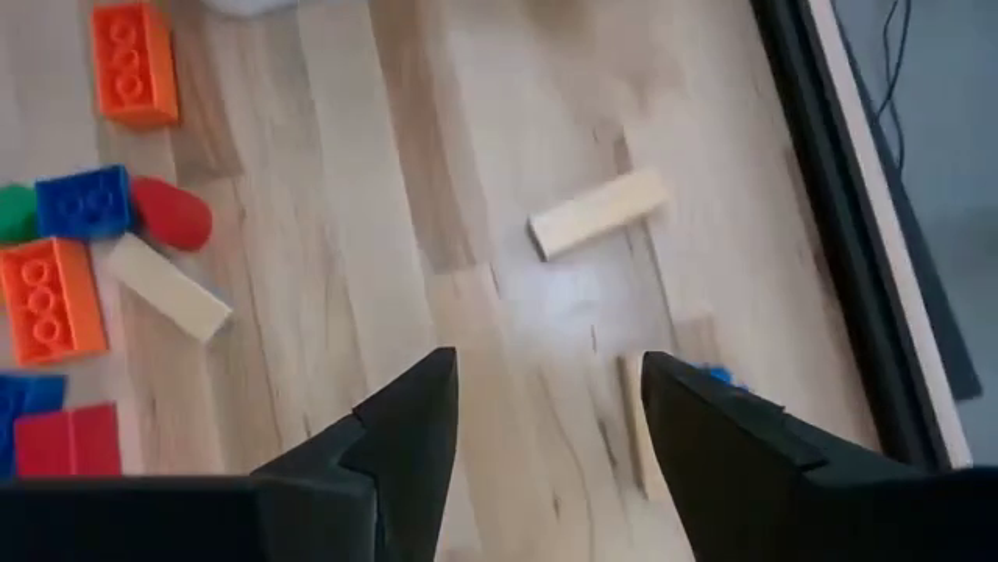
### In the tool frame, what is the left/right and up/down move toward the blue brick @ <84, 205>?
Left 9.4 inches, up 0.0 inches

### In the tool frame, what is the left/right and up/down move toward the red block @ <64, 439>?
Left 9.1 inches, down 4.1 inches

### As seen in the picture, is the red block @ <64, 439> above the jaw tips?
No

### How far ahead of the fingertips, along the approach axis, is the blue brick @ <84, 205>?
6.9 inches

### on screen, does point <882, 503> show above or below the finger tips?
Below

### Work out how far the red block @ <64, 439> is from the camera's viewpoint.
9.9 inches

